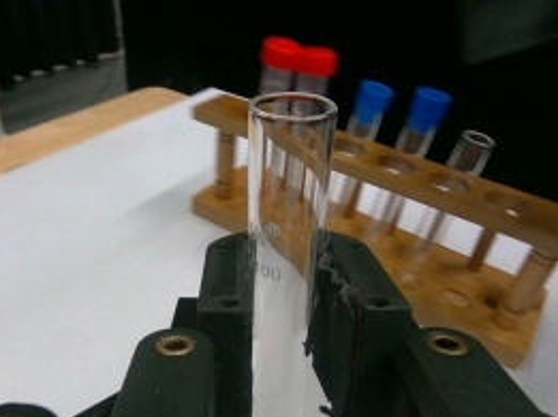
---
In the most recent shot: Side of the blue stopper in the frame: right.
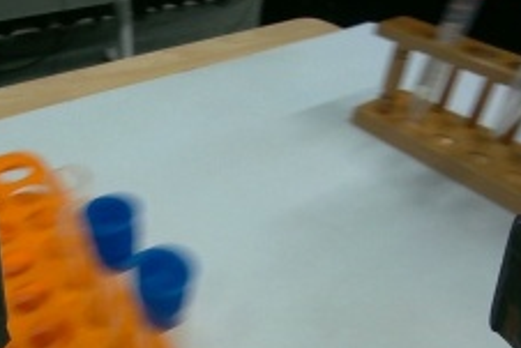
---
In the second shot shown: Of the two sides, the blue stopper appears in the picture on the left.
